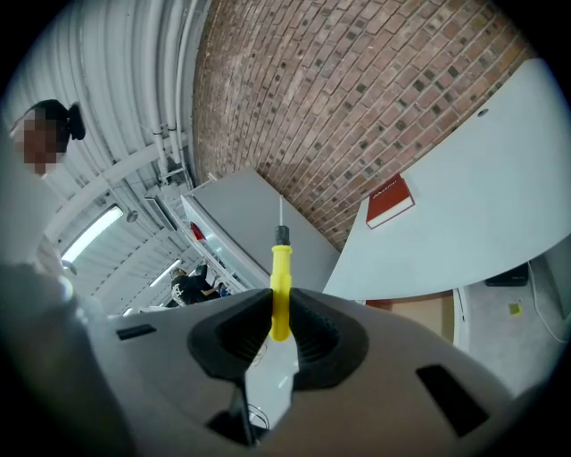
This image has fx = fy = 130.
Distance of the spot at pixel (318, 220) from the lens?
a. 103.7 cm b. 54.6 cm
a.
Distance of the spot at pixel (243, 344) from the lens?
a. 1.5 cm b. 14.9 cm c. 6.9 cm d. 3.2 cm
c.
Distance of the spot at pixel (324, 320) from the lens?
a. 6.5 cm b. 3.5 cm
a.
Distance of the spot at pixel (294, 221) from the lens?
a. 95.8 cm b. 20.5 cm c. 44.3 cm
a.
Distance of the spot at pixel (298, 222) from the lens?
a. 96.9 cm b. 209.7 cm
a.
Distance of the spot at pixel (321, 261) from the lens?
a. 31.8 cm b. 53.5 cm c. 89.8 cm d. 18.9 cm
c.
